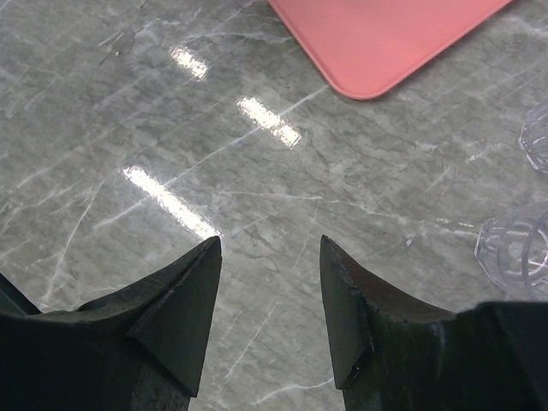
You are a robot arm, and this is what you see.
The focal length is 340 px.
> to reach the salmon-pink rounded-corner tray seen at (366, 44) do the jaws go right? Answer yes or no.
Yes
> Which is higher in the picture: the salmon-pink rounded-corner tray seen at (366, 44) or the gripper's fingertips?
The salmon-pink rounded-corner tray seen at (366, 44)
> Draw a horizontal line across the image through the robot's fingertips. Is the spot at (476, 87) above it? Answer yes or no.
Yes
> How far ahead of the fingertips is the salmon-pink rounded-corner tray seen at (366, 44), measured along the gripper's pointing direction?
About 212 mm
